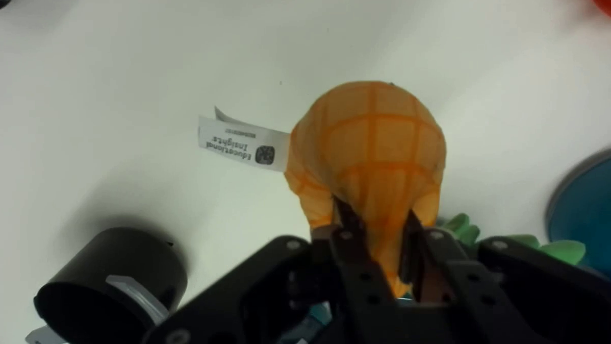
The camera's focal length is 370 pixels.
Operator: How far is point 237,308 from where the picture was taken?
Robot: The camera is 9.2cm from point 237,308.
Operator: does point 366,4 sit further than 68cm away from the lens
Robot: No
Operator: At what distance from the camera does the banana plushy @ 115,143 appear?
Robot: I'd need a view that shows the banana plushy, and this one doesn't.
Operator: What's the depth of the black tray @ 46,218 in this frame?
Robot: I can't find the black tray in this picture.
